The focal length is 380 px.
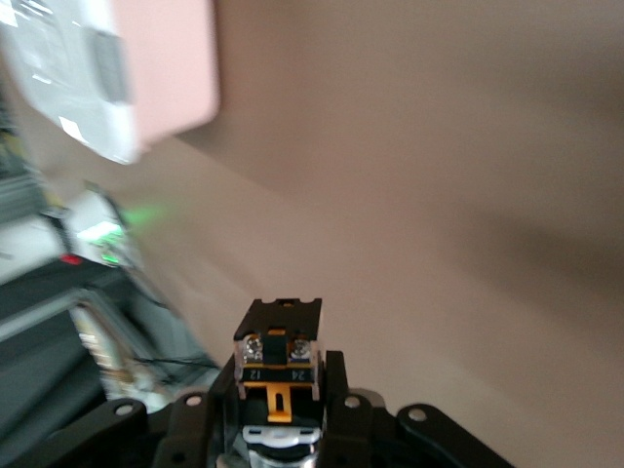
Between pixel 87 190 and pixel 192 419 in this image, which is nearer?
pixel 192 419

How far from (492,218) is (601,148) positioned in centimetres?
9.4

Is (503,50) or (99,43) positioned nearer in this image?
(503,50)

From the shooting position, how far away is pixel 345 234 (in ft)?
1.50

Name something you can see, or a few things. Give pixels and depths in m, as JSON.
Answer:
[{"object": "switch", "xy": [279, 363], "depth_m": 0.129}]

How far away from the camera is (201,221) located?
0.69m

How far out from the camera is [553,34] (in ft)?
0.82

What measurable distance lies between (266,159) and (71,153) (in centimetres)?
83.3

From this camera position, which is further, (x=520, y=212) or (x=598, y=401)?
(x=598, y=401)

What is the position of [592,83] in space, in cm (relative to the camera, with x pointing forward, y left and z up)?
(24.7, -18.3, 10.0)

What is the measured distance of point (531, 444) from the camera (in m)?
0.40

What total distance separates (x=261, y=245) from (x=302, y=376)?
469 millimetres

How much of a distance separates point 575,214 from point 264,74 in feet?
1.13

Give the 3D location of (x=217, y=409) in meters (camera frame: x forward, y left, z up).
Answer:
(0.116, 0.030, -0.054)

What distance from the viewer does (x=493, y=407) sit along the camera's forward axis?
0.41m

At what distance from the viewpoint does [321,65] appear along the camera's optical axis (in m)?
0.38

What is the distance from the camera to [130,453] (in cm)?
10.1

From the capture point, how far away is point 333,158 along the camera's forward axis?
0.42 metres
